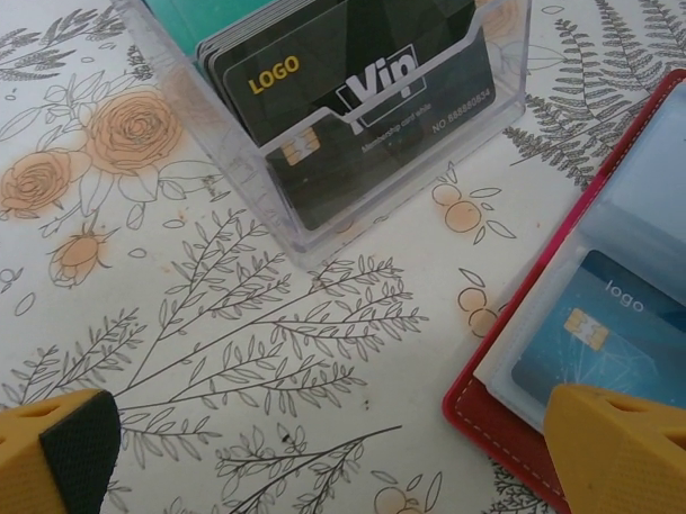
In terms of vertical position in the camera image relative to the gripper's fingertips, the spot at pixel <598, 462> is further down.
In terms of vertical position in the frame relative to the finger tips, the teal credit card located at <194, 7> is further up.
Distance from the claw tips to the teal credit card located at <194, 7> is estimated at 113 millimeters.
